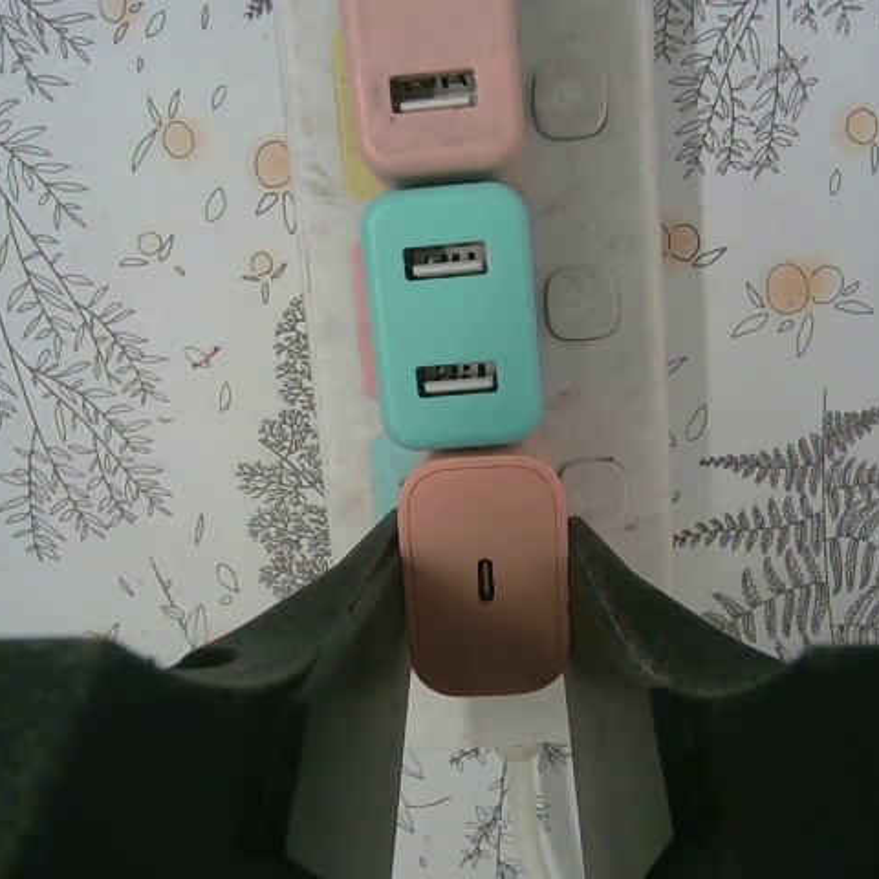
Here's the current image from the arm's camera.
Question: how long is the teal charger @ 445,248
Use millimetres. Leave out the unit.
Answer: 40

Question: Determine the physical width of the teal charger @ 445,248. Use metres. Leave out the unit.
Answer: 0.025

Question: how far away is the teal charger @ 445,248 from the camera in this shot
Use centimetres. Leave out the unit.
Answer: 11.4

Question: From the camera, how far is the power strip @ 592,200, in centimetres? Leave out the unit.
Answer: 15.1

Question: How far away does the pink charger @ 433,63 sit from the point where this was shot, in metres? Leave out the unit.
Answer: 0.103

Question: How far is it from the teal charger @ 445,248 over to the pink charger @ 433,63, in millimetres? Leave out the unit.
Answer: 26

